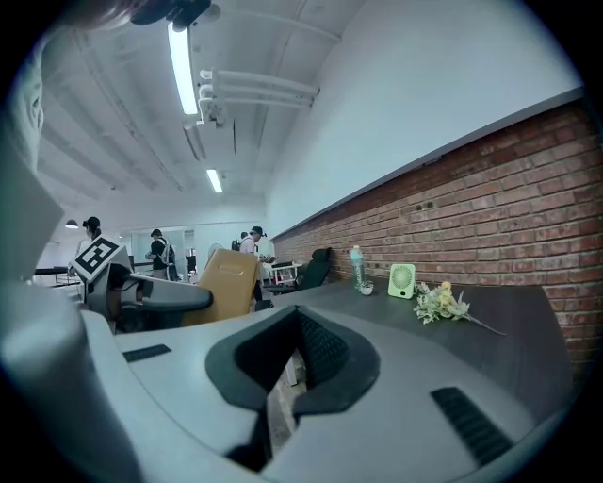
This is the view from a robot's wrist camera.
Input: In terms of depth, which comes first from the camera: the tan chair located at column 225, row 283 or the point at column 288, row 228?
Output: The tan chair located at column 225, row 283
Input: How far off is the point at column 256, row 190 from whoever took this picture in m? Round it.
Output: About 4.6 m
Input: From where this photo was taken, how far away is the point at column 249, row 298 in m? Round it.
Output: About 0.2 m
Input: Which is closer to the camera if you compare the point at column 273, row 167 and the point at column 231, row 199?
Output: The point at column 273, row 167
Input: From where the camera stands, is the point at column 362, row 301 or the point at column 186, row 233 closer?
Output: The point at column 362, row 301
